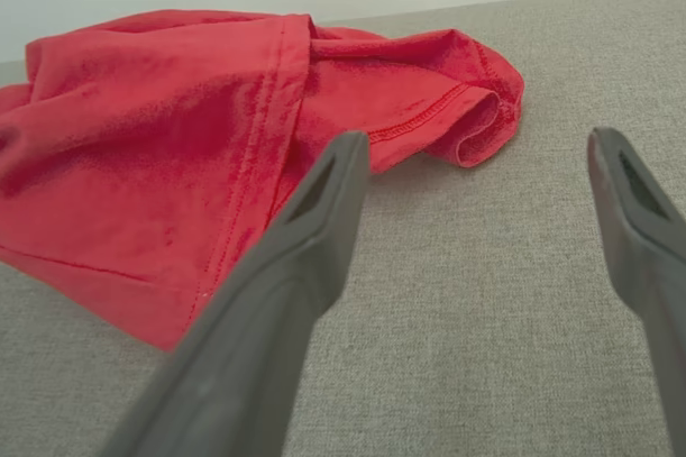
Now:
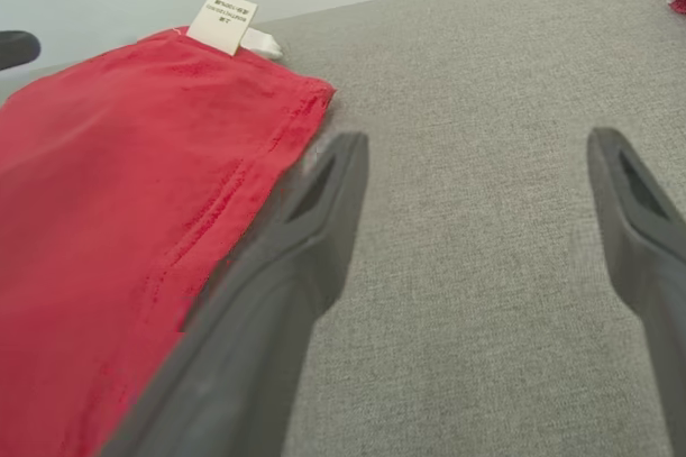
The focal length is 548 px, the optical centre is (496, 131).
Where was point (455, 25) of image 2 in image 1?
[571, 41]
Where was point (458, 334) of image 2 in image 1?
[585, 394]
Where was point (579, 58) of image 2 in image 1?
out of view
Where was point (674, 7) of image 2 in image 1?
out of view
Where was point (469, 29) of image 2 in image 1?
[587, 47]
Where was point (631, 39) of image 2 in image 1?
out of view
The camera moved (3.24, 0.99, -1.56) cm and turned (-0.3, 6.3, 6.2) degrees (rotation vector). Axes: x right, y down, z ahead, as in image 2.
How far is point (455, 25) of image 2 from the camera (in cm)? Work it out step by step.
In image 1: (571, 41)
Lens distortion: small
Corrected for the turn = (571, 41) rotated by (0.3, -6.3, -6.2) degrees = (500, 35)
Shift in x = 500 - 455 = 45 px
Pixels from centre = 500 - 496 = 4 px
Depth = (focal length * move right - pixels from centre * move ahead) / shift = (548 * 3.24 - 4 * (-1.56)) / 45 = (1775.52 - (-6.24)) / 45 = 1781.76 / 45 = 39.6 cm
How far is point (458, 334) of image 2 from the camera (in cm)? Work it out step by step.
In image 1: (585, 394)
Lens distortion: small
Corrected for the turn = (585, 394) rotated by (0.3, -6.3, -6.2) degrees = (551, 379)
Shift in x = 551 - 458 = 93 px
Pixels from centre = 551 - 496 = 55 px
Depth = (focal length * move right - pixels from centre * move ahead) / shift = (548 * 3.24 - 55 * (-1.56)) / 93 = (1775.52 - (-85.8)) / 93 = 1861.32 / 93 = 20.0 cm
